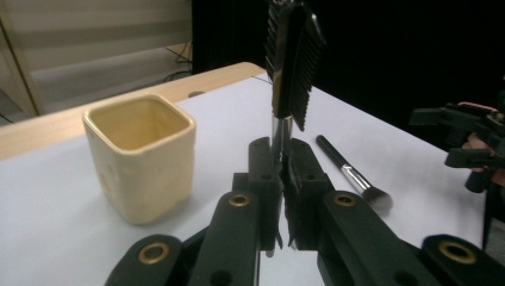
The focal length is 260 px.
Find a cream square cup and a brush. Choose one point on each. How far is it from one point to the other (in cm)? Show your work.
Cream square cup: at (141, 130), depth: about 29.0 cm
Brush: at (378, 199), depth: about 34.3 cm
Gap in the image plane: about 30.7 cm
Depth gap = 34.3 - 29.0 = 5.3 cm
Straight-line distance = sqrt(gap in the image plane^2 + depth gap^2) = sqrt(30.7^2 + 5.3^2) = 31.2 cm
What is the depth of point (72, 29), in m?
1.207
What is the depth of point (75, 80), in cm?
156.7
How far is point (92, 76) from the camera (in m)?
1.631
